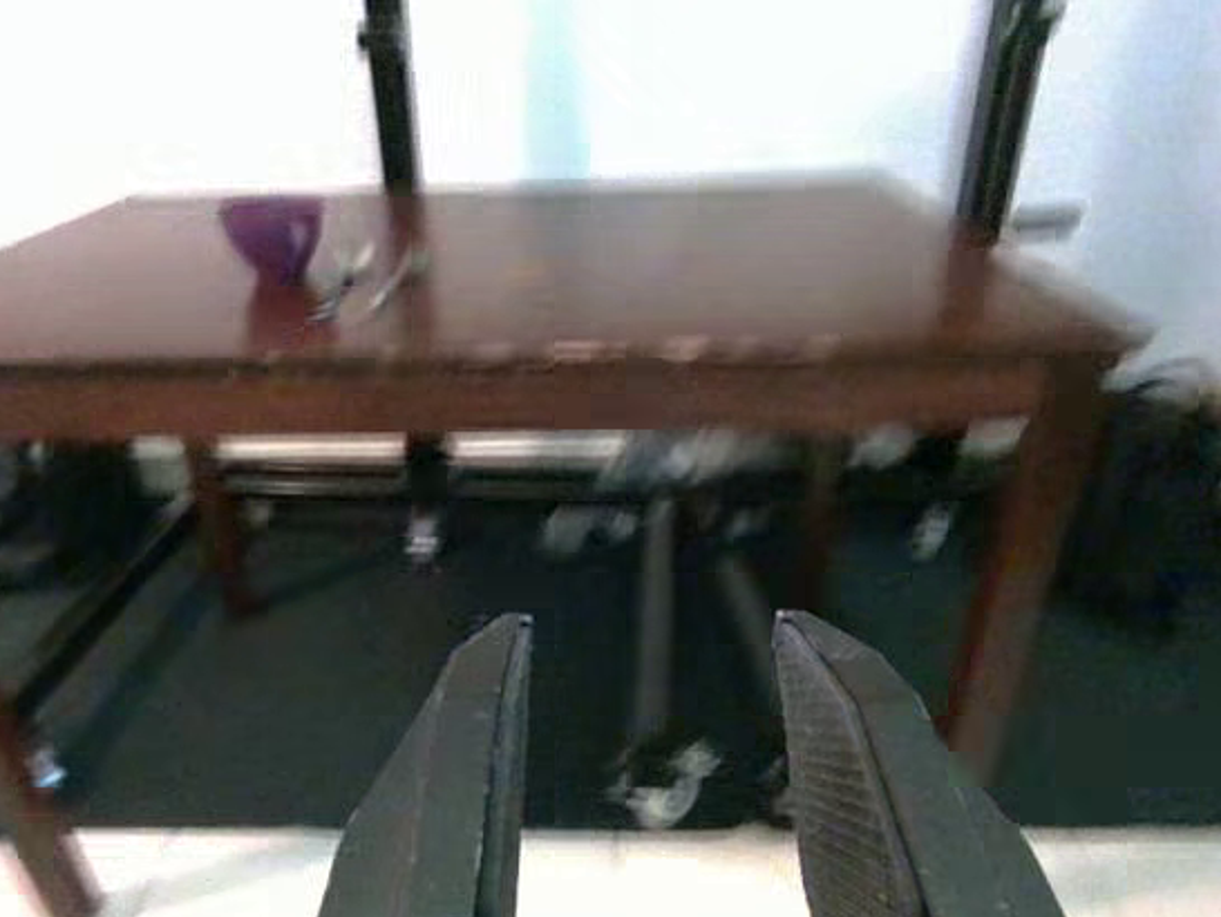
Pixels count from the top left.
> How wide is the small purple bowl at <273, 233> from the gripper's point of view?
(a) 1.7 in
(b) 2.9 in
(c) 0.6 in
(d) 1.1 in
b
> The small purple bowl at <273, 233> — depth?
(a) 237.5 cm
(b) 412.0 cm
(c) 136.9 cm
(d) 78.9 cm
d
